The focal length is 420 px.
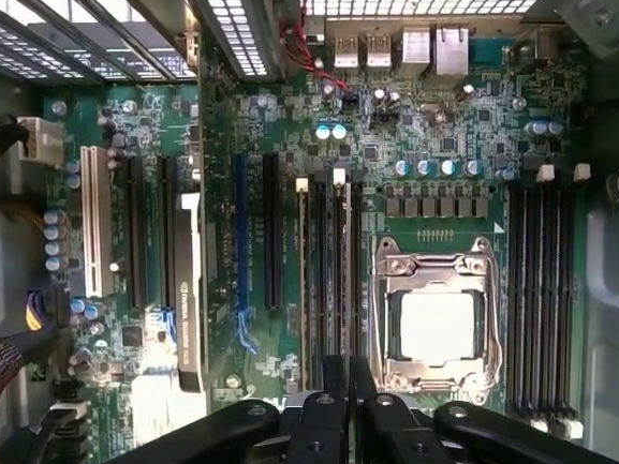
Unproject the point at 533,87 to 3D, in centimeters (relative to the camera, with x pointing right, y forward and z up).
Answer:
(13.2, 24.6, 8.5)

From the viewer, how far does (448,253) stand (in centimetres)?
24.7

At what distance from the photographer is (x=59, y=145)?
0.245m

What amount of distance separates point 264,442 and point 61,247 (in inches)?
8.18

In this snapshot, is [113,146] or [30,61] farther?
[113,146]

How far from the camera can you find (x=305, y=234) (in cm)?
24.6

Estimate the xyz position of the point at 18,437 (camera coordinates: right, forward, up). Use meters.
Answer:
(-0.160, 0.229, -0.113)

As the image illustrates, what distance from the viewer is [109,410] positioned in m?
0.256

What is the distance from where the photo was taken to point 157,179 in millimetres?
250

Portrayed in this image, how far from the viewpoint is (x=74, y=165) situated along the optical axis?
0.801ft

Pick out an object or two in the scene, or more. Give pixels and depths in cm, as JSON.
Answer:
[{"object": "processor socket", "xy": [437, 324], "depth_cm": 24.5}]

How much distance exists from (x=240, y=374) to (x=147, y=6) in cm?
19.7

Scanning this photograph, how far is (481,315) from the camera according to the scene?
24.5 centimetres

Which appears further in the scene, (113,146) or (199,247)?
(113,146)

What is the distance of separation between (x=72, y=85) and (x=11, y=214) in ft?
0.272

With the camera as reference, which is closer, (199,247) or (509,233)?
(199,247)

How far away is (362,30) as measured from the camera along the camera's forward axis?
221mm

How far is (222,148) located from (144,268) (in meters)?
0.094
